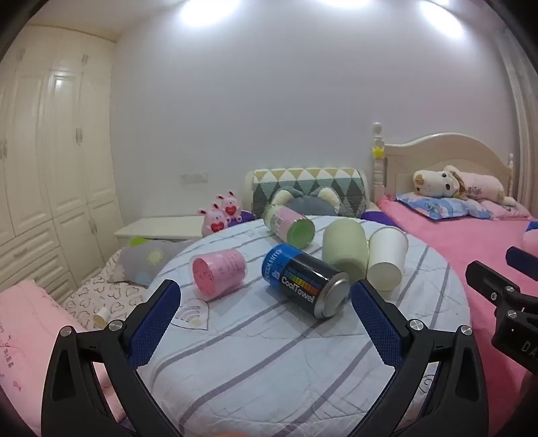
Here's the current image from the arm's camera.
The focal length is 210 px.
Seen from the camera, does the patterned cushion located at (346,181) appear closer or farther than the white paper cup located at (389,243)?
farther

To reach the pink cylinder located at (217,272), does the pale green cup located at (344,249) need to go left or right, judging by the image?
left

From the camera's view, does the white paper cup located at (389,243) sit to the right or to the left of the pink cylinder?
right

Hey, in this wrist-cam shot, is the pale green cup located at (344,249) down or up from the patterned cushion located at (346,181)?
down

